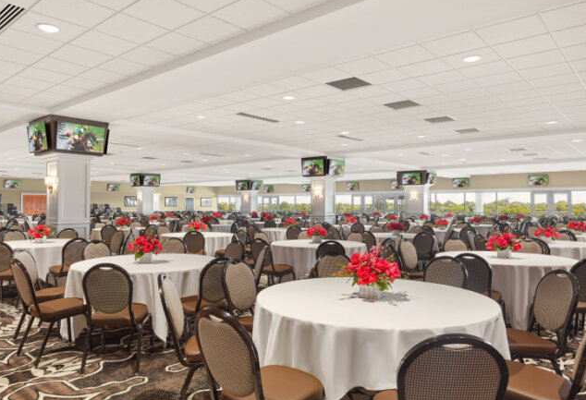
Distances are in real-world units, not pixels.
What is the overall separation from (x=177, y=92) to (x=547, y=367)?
5.34 metres

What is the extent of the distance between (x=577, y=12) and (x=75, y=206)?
8.47 meters

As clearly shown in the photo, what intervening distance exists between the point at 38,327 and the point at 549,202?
22309 mm

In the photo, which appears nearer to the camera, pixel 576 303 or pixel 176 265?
pixel 576 303

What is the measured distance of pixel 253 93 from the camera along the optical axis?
637cm

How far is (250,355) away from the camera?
1743 millimetres

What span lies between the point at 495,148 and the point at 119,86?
989cm

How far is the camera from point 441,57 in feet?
15.9

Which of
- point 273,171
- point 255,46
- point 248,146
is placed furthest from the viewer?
point 273,171

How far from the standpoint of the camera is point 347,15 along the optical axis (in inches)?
141

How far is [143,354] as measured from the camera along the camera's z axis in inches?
142

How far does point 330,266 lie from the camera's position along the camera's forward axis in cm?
408

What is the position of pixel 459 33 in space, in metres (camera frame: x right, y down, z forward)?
(1.64, -1.63, 4.17)

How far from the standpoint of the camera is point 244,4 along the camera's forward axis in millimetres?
3547

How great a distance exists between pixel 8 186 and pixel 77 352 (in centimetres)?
2605

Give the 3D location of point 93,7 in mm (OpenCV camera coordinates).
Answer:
(-1715, -1654, 3578)

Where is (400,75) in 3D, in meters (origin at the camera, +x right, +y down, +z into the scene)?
(1.40, -1.62, 5.50)

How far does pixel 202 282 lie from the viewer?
3.54 metres

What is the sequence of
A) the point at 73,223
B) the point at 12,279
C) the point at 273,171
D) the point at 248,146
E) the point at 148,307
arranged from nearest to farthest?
the point at 148,307
the point at 12,279
the point at 73,223
the point at 248,146
the point at 273,171

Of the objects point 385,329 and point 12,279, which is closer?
point 385,329

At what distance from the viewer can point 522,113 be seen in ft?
25.2

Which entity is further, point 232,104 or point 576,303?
point 232,104

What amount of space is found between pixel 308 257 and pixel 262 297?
3333mm
